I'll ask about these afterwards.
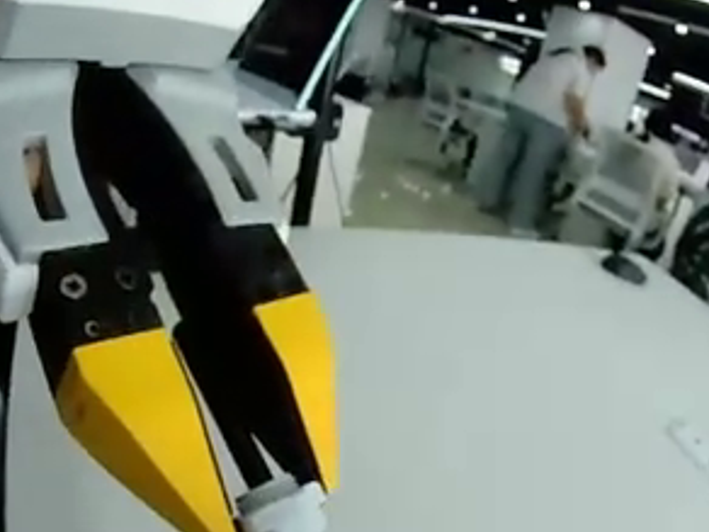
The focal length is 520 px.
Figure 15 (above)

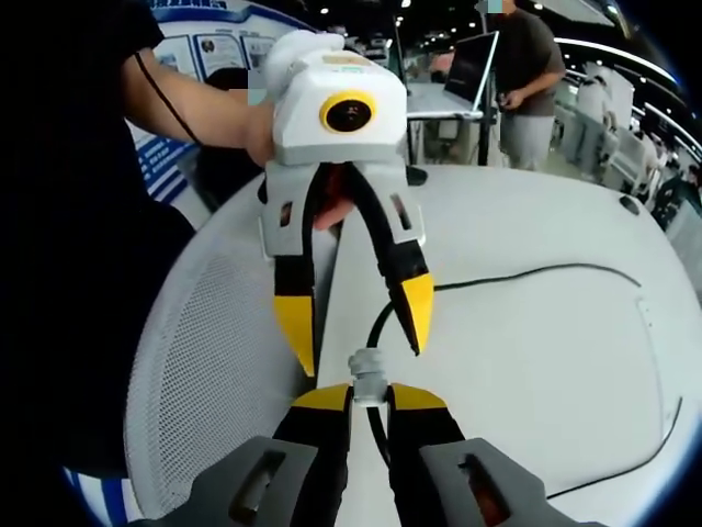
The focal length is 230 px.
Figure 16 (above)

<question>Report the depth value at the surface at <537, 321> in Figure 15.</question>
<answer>1.9ft</answer>
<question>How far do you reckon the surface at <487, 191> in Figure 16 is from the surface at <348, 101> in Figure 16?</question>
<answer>1.5ft</answer>
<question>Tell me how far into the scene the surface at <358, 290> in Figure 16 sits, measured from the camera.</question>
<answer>1.0ft</answer>
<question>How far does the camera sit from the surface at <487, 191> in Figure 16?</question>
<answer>1.4ft</answer>
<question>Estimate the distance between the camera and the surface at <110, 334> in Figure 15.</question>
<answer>0.3ft</answer>
